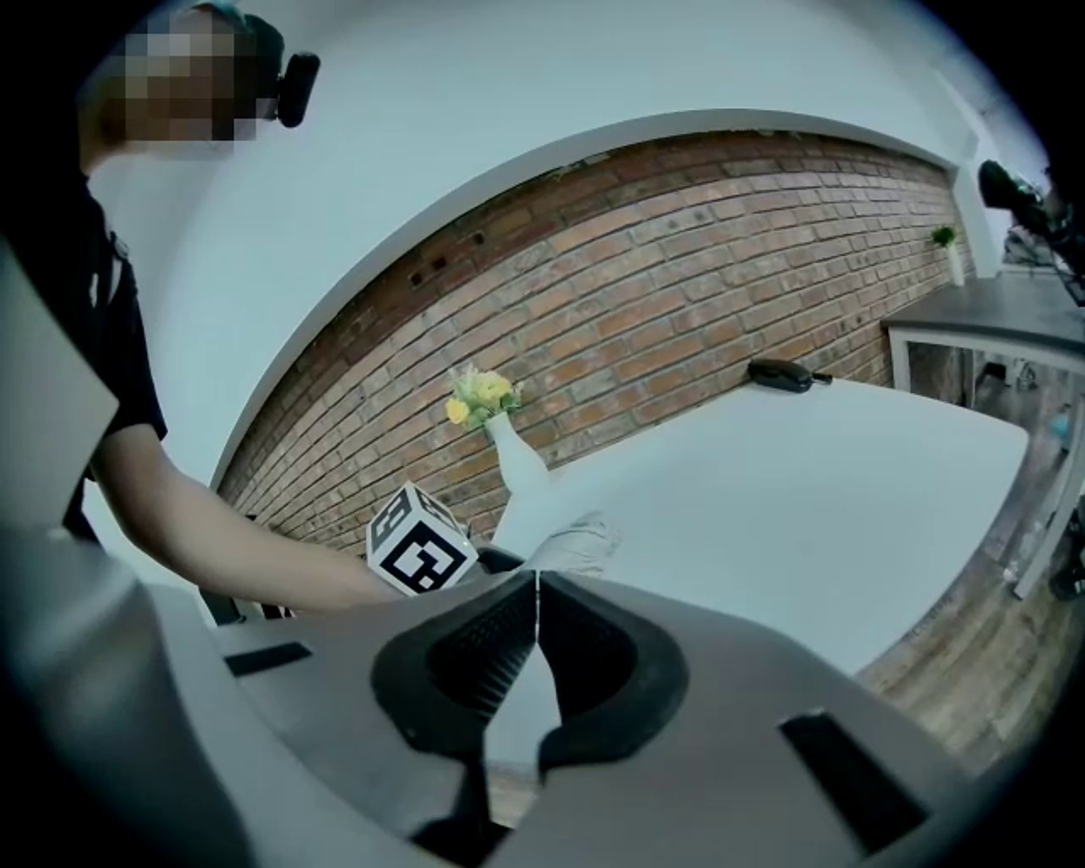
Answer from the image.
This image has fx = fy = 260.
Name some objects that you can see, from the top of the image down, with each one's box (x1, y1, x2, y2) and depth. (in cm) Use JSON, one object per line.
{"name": "yellow flower bouquet", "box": [446, 364, 522, 431], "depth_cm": 50.3}
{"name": "white vase", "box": [485, 414, 549, 495], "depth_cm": 56.1}
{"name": "white fiducial marker cube", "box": [366, 483, 478, 595], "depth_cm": 17.3}
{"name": "white cloth", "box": [524, 510, 622, 580], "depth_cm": 27.6}

